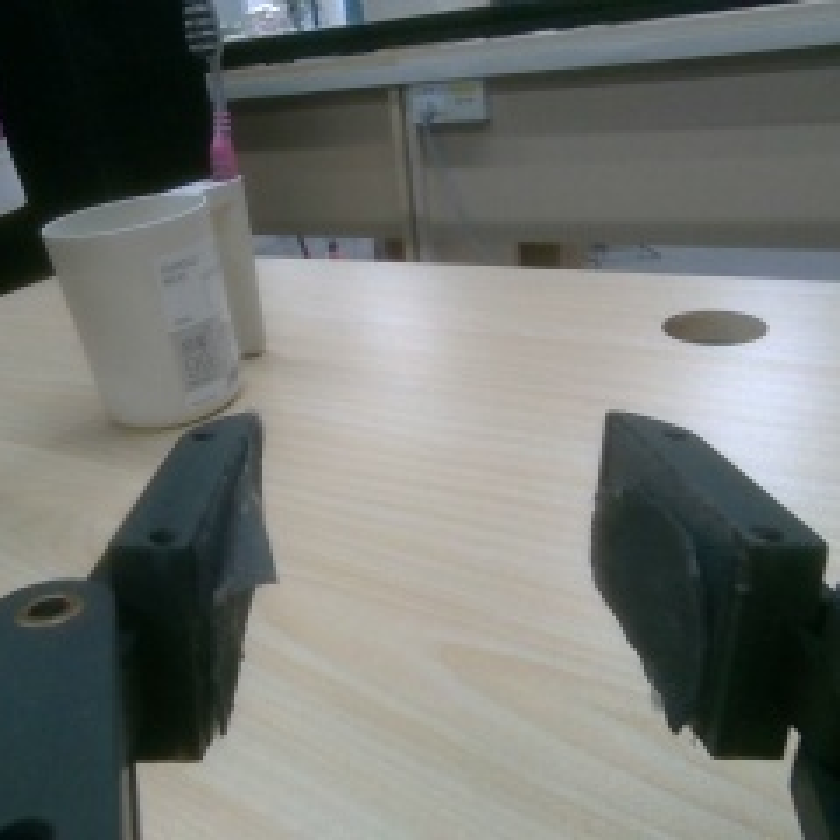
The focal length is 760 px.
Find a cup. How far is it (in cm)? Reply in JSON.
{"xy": [134, 253], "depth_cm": 32.1}
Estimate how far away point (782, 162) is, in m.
1.38
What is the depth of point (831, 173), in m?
1.35
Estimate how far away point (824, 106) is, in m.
1.31
